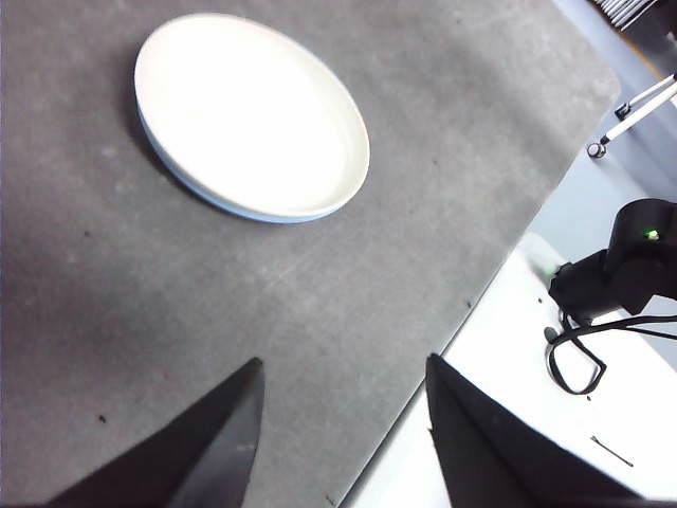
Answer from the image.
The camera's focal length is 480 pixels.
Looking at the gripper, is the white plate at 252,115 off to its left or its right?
Left.
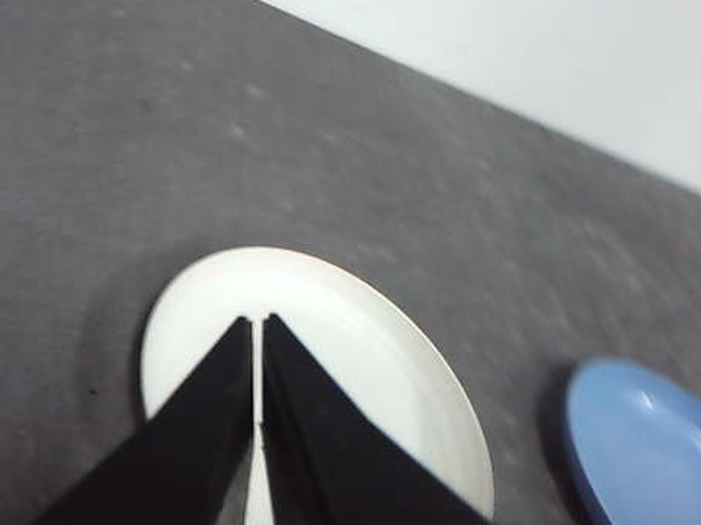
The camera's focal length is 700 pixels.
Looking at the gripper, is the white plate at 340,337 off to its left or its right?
Right.
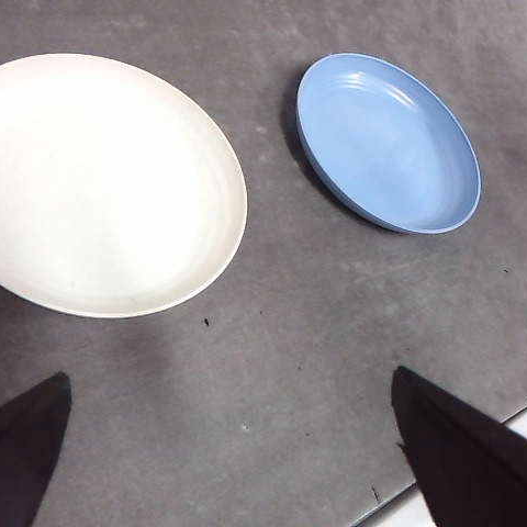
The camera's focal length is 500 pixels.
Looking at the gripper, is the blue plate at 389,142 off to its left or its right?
Right.
